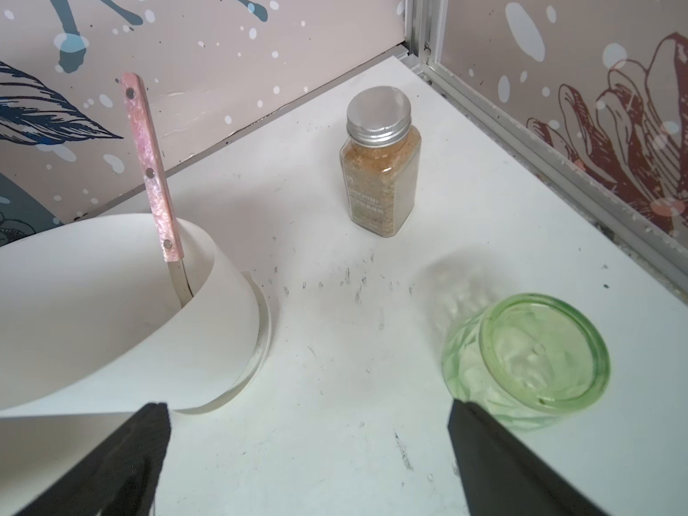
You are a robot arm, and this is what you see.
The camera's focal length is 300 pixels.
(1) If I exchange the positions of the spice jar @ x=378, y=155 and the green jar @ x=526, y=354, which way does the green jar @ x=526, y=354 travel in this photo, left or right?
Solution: left
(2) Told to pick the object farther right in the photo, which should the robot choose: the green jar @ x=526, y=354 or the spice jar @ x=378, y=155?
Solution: the green jar
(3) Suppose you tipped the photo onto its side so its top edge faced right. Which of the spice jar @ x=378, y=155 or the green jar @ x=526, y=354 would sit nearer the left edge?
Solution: the green jar
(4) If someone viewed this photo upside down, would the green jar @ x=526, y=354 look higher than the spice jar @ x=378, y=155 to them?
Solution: yes
